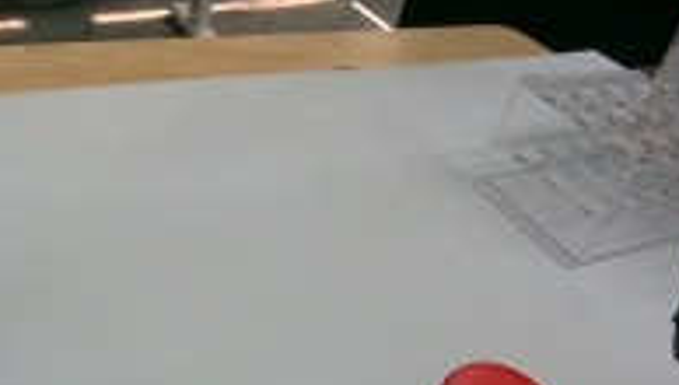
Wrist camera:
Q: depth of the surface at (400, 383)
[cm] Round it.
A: 31 centimetres from the camera.
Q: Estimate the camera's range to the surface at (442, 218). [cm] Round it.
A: Depth: 42 centimetres.
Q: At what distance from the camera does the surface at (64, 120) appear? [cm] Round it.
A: I'd say 40 centimetres.
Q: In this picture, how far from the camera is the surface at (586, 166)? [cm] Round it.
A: It's 49 centimetres away.
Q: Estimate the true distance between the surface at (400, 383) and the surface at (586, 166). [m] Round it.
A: About 0.24 metres, straight-line.
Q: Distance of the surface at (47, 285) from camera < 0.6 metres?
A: Yes
